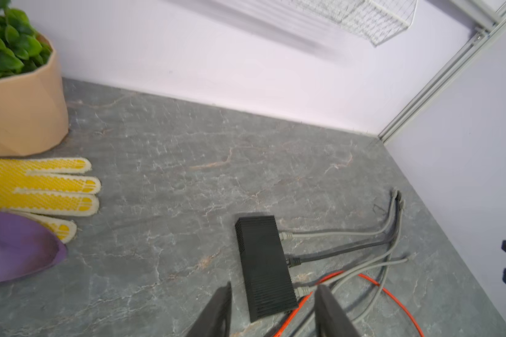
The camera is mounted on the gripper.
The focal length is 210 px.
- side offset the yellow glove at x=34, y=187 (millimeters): left 306
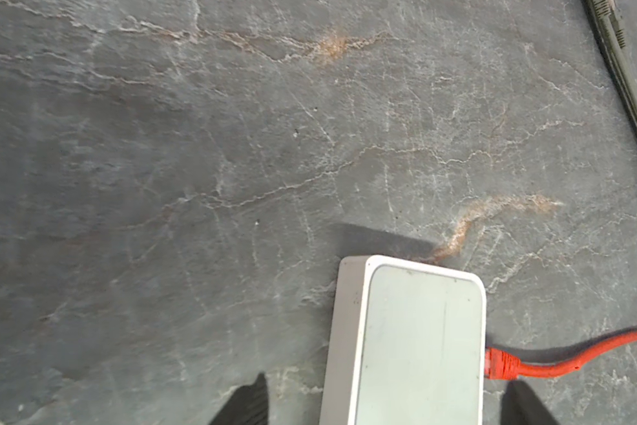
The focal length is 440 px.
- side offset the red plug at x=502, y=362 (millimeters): right 68
